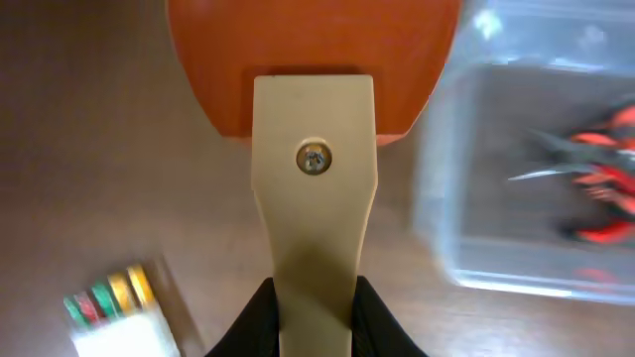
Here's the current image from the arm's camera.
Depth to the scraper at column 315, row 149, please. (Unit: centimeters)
8
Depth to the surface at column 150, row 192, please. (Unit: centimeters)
29
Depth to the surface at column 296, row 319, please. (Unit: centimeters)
8
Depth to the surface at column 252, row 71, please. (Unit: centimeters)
8
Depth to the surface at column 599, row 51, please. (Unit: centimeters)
29
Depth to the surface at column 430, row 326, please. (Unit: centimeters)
30
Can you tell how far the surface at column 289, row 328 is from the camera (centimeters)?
8
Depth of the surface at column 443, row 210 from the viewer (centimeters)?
29
